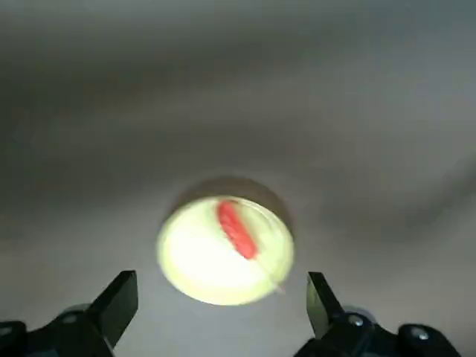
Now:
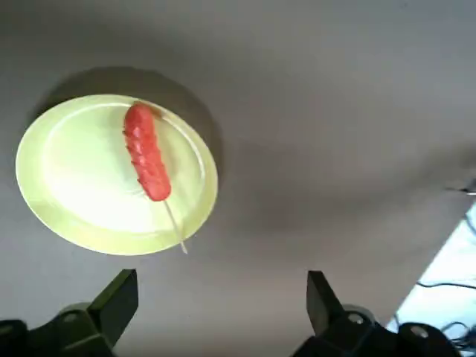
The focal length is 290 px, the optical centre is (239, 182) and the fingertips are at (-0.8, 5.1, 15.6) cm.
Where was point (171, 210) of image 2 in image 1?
[262, 264]
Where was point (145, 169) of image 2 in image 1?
[237, 240]
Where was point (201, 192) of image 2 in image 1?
[281, 245]
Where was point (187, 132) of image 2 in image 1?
[257, 206]
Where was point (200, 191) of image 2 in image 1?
[280, 245]
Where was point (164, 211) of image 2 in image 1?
[257, 265]
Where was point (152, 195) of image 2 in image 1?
[247, 256]
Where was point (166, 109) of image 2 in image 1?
[240, 198]
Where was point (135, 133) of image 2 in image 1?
[226, 219]
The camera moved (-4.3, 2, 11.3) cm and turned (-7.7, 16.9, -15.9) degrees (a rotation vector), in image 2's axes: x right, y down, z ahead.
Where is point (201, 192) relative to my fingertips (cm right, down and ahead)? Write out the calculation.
Same point in image 1: (281, 245)
Lens distortion: small
Without the rotation = (281, 245) rotated by (7.7, -16.9, 15.9) degrees = (182, 203)
Shift in x = 182 - 201 = -19 px
Pixels from centre = 182 - 239 = -57 px
Depth = (focal length * move right - pixels from centre * move ahead) / shift = (290 * (-4.3) - (-57) * 11.3) / (-19) = (-1247 - (-644.1)) / (-19) = -602.9 / (-19) = 31.7 cm
Right of the camera = (x - centre x) * depth / focal length = (201 - 239) * 31.7 / 290 = -4.2 cm
Down from the camera = (y - centre y) * depth / focal length = (192 - 182) * 31.7 / 290 = 1.1 cm
From the fingertips = (right, down, depth) - fingertips = (-4.2, 1.1, 31.7) - (-0.8, 5.1, 15.6) = (-3.4, -4.0, 16.1) cm
Between the fingers? no
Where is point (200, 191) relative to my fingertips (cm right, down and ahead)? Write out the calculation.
Same point in image 1: (280, 245)
Lens distortion: small
Without the rotation = (280, 245) rotated by (7.7, -16.9, 15.9) degrees = (181, 203)
Shift in x = 181 - 200 = -19 px
Pixels from centre = 181 - 239 = -58 px
Depth = (focal length * move right - pixels from centre * move ahead) / shift = (290 * (-4.3) - (-58) * 11.3) / (-19) = (-1247 - (-655.4)) / (-19) = -591.6 / (-19) = 31.1 cm
Right of the camera = (x - centre x) * depth / focal length = (200 - 239) * 31.1 / 290 = -4.2 cm
Down from the camera = (y - centre y) * depth / focal length = (191 - 182) * 31.1 / 290 = 1.0 cm
From the fingertips = (right, down, depth) - fingertips = (-4.2, 1.0, 31.1) - (-0.8, 5.1, 15.6) = (-3.4, -4.1, 15.5) cm
Between the fingers? no
